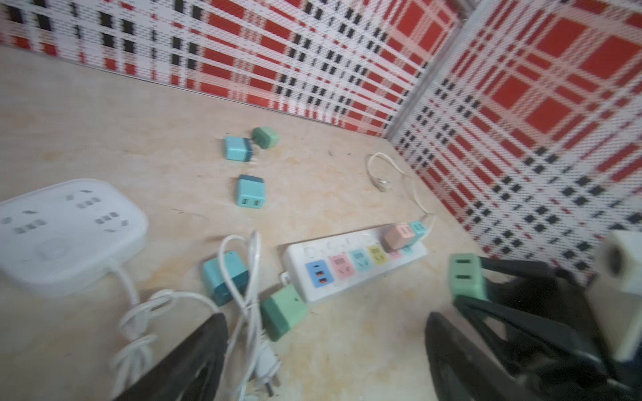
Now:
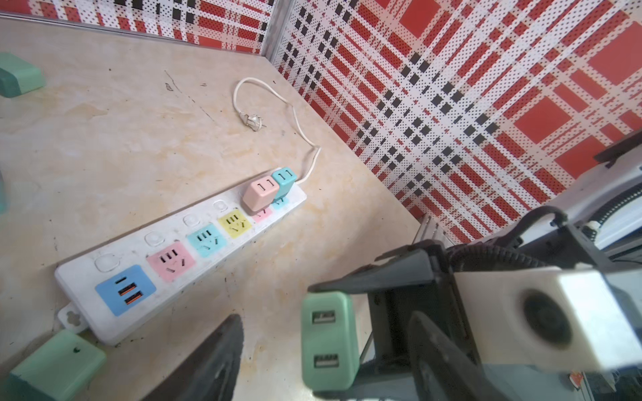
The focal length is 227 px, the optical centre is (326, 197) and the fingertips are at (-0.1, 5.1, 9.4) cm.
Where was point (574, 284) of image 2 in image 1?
out of view
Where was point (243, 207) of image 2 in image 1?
[382, 243]
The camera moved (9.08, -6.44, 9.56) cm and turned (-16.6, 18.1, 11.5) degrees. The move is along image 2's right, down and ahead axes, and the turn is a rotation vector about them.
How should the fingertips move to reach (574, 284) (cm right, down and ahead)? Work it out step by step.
Match in image 1: out of view, so can't triangulate
Depth by eye ~ 8.7 cm
Right of the camera ~ 9.6 cm
Down from the camera ~ 3.1 cm
From the fingertips = (right, down, depth) - fingertips = (9.6, 3.1, 8.7) - (-0.1, 5.1, 9.4) = (9.7, -2.0, -0.7) cm
Between the fingers? no
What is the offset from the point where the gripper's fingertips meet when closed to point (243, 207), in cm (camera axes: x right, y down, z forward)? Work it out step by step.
Match in image 1: (382, 243)
Lens distortion: small
With the camera's turn undone = (382, 243) rotated by (16.6, -18.1, -11.5) degrees = (310, 172)
Disparity in x = 310 - 243 = 67 px
Pixels from centre = 310 - 326 = -16 px
Depth = (focal length * move right - pixels from centre * move ahead) / disparity = (227 * 9.08 - (-16) * 9.56) / 67 = (2061.16 - (-152.96)) / 67 = 2214.12 / 67 = 33.0 cm
Right of the camera ~ -12.1 cm
Down from the camera ~ 1.2 cm
From the fingertips = (right, down, depth) - fingertips = (-12.1, 1.2, 33.0) - (-0.1, 5.1, 9.4) = (-12.0, -3.9, 23.6) cm
Between the fingers? no
